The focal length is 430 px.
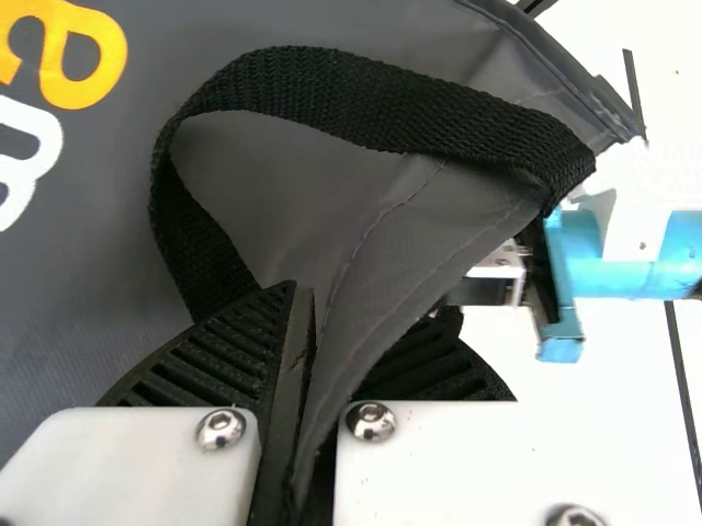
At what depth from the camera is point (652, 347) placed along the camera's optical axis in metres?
0.468

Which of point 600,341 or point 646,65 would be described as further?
point 646,65

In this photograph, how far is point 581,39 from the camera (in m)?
0.483

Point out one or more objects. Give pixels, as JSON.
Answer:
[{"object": "black webbing handle", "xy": [363, 98]}]

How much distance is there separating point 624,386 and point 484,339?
190 millimetres

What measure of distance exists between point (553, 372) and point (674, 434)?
189 mm

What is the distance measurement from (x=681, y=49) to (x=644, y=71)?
3.47 inches

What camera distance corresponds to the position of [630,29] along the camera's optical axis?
1.701 feet

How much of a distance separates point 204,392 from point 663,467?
21.88 inches

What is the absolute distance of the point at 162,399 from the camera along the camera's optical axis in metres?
0.082

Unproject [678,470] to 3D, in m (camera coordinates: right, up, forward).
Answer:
(0.356, -0.234, 0.462)

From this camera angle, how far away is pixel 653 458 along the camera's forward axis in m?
0.451

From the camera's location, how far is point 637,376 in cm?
45.4

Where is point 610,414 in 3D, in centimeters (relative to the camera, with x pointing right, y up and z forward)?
(26.6, -16.3, 43.5)

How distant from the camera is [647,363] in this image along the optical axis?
1.517 ft

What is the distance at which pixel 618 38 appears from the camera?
1.667 ft
